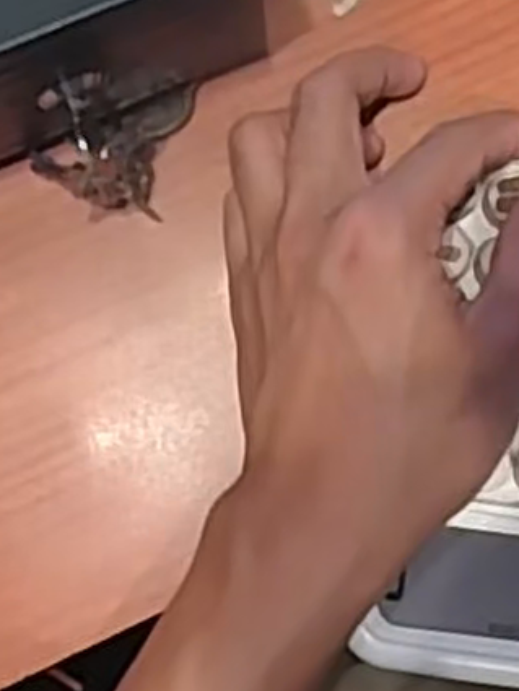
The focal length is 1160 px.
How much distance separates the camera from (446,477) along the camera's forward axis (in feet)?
0.959

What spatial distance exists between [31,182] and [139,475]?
0.315 feet

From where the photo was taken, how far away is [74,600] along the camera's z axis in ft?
1.175

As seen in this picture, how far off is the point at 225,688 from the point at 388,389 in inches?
3.23

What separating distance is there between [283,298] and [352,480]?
5.1 centimetres

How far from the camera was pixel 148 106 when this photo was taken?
0.361 m

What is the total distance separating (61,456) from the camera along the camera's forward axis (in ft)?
1.188

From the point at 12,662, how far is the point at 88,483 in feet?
0.185

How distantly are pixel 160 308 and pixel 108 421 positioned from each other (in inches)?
1.49

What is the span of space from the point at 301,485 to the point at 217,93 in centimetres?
13.5

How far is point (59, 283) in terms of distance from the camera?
1.193ft

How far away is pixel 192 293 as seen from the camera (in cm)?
36.0

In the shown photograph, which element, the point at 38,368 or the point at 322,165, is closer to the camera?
the point at 322,165

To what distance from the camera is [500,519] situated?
0.337 meters

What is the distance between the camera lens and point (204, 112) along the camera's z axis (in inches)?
14.35

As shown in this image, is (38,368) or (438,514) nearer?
(438,514)

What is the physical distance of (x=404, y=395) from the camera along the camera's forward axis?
287 mm

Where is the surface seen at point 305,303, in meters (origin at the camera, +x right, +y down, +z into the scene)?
(0.012, -0.011, 0.298)

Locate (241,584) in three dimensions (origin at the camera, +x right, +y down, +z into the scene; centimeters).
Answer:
(-0.4, 6.0, 29.5)

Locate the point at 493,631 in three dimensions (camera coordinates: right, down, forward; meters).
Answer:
(0.067, 0.082, 0.331)
